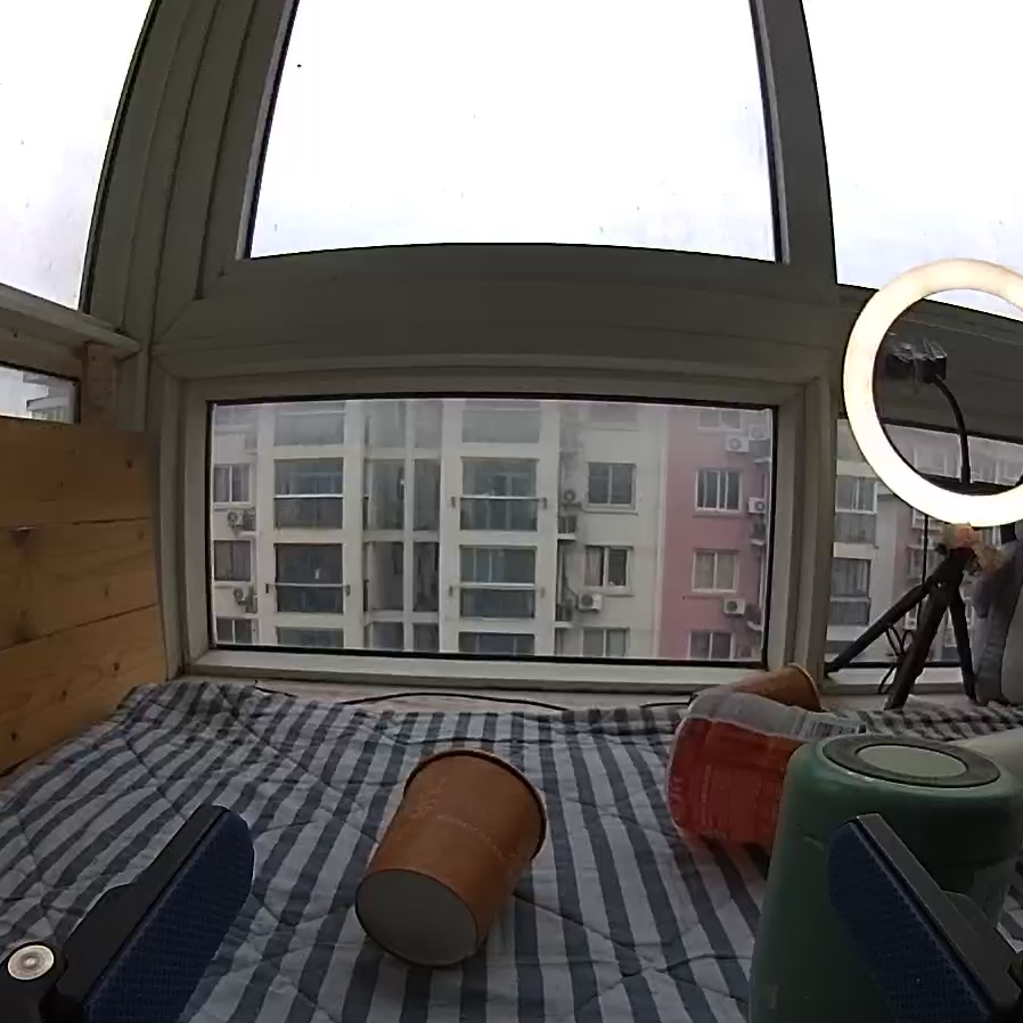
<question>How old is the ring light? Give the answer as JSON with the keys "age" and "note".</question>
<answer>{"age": null, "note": "The photo can't show how old the ring light is."}</answer>
<question>Is the brown paper cup at (453,872)'s width under 13 cm? Write 1 for yes and 0 for no.</question>
<answer>1</answer>
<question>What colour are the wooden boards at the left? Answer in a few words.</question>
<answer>Yellowish light brown</answer>
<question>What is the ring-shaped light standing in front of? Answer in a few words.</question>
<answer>The window on the right</answer>
